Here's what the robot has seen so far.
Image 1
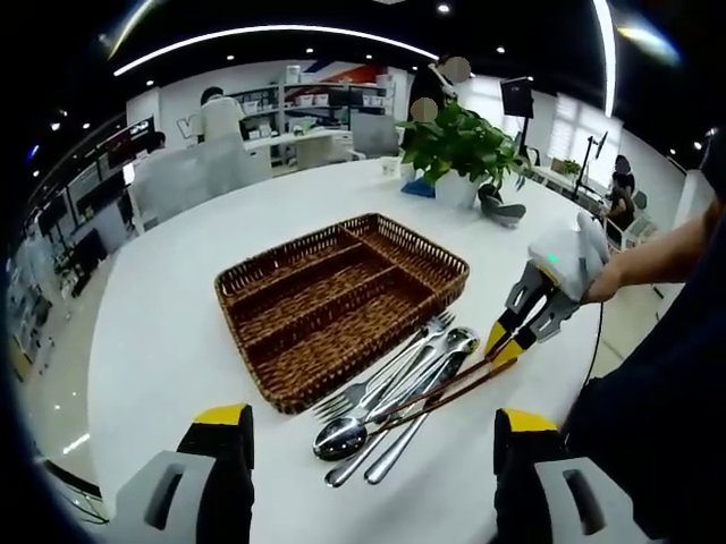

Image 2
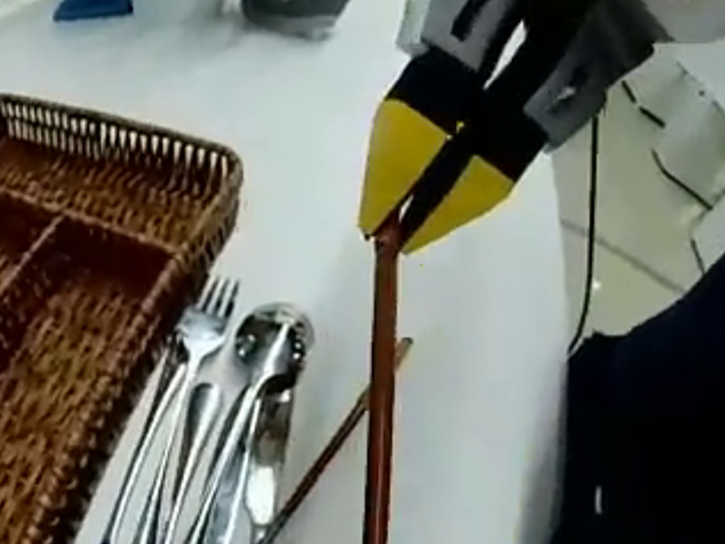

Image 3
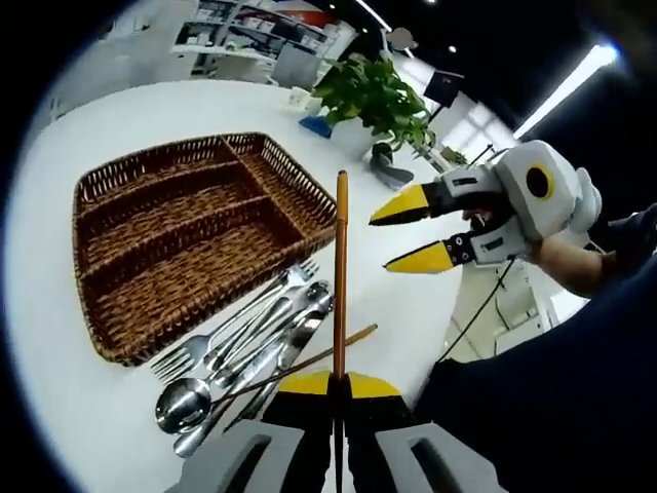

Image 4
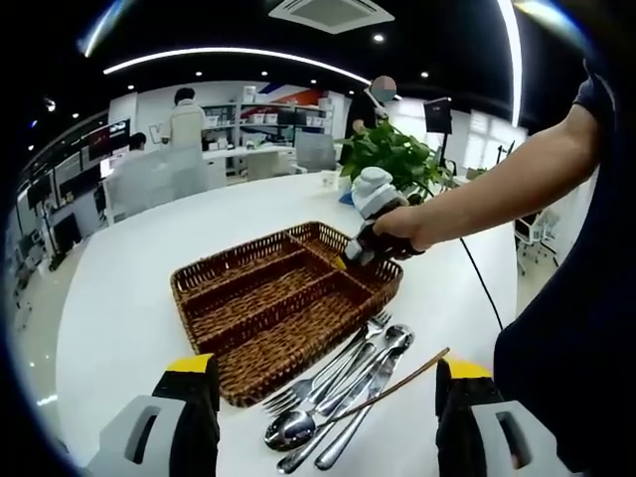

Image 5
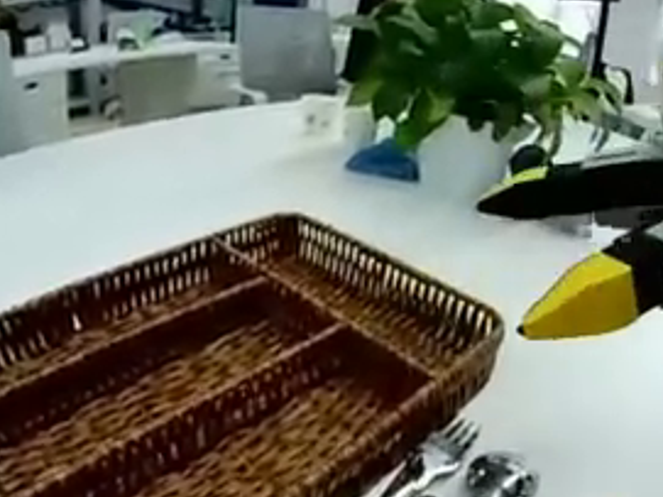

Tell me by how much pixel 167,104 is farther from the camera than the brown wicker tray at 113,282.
86.6 inches
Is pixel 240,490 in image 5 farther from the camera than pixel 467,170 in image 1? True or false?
False
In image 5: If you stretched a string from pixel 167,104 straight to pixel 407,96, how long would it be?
88.3 inches
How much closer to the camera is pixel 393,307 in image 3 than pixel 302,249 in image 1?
3.0 inches
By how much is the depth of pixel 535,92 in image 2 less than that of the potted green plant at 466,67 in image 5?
16.9 inches
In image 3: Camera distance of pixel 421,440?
1.9 inches
